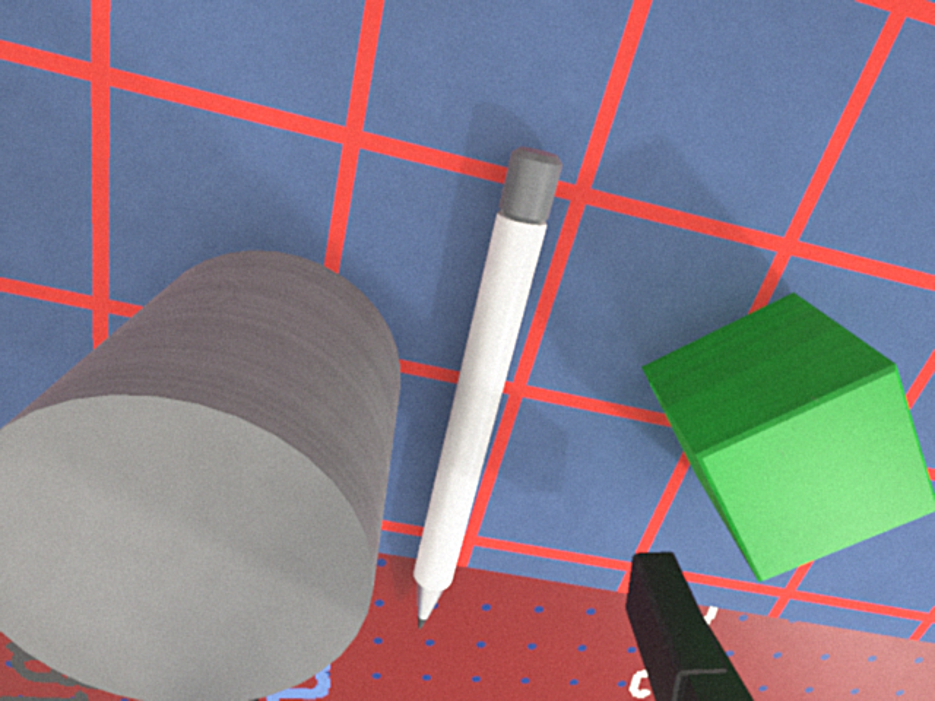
(1) Tell me how much farther the gripper must advance to line up with the pen. Use a full sentence.
Solution: In the pointing direction, the distance still to close between the jaws and the pen is 1.0 centimeters.
(2) Which is closer to the end-of-arm tool, the cylinder or the point at [452, 468]? Use a full sentence.
Solution: For the cylinder versus the point at [452, 468], the item nearer the tool tip is the point at [452, 468].
(3) Is it the point at [349, 170] or the point at [865, 576] that's closer to the gripper fingers? Use a full sentence.
Solution: If you compare the point at [349, 170] and the point at [865, 576], the one nearest the gripper jaws is the point at [349, 170].
(4) Relative to the claw's center line in the wrist camera, how far up or down is the pen? Use a full sentence.
Solution: From the hand camera's perspective, the pen is offset from the gripper centerline by 4.3 centimeters up.
(5) How far is it from the fingertips to the block? Use a full sentence.
Solution: Measured at the fingertips, my distance to the block is 6.8 centimeters.
